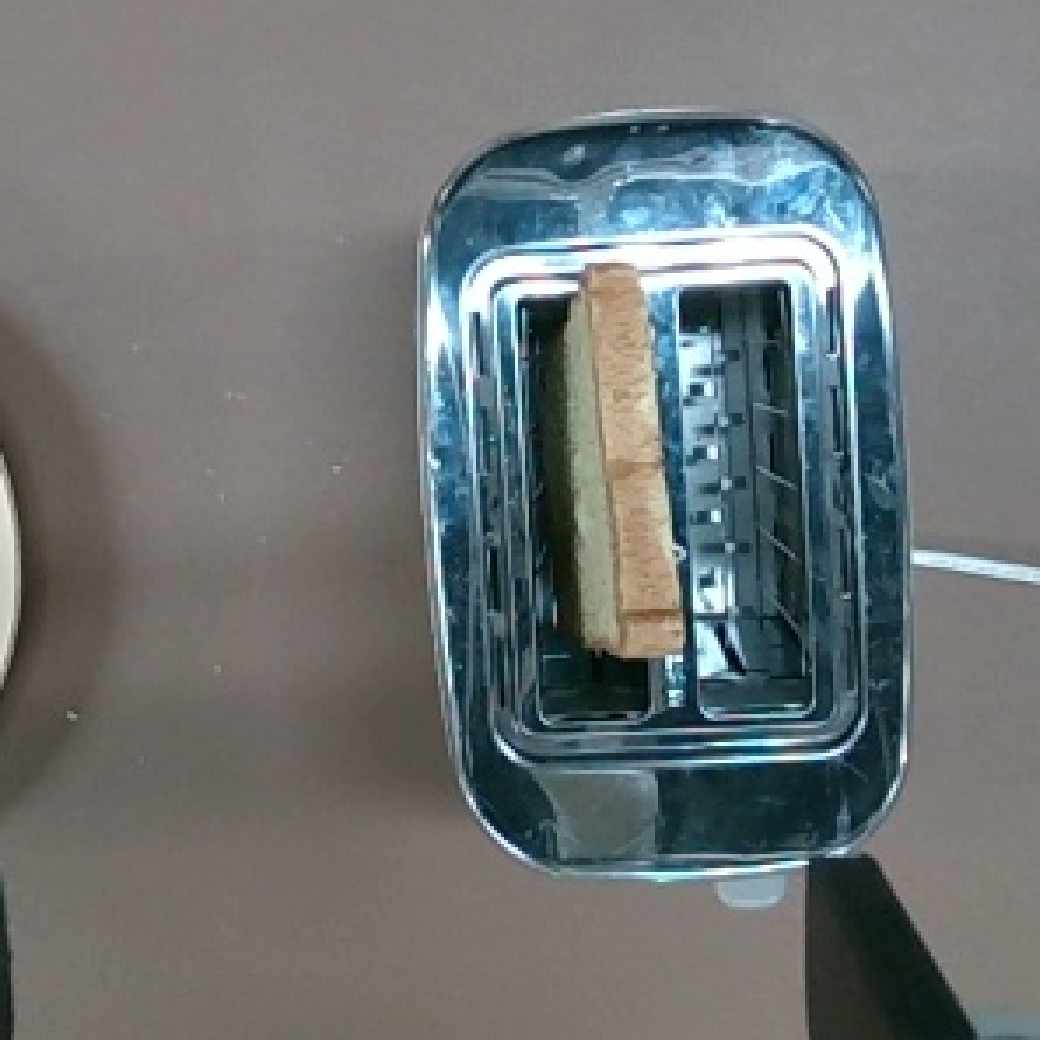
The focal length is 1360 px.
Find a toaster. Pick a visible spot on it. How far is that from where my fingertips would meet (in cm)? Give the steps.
Where the fingertips would meet: at (409, 884), depth ≈ 16.4 cm
Toaster: at (670, 194), depth ≈ 42.9 cm
Ahead = object depth - fingertip depth = 42.9 - 16.4 = 26.5 cm
Right of the fingertips ≈ 6.5 cm
Down from the fingertips ≈ -12.2 cm
Distance = √(ahead² + right² + down²) = √(26.5² + 6.5² + (-12.2)²) = 29.9 cm
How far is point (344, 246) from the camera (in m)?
0.621
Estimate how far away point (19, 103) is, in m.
0.631
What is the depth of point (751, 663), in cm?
48.1
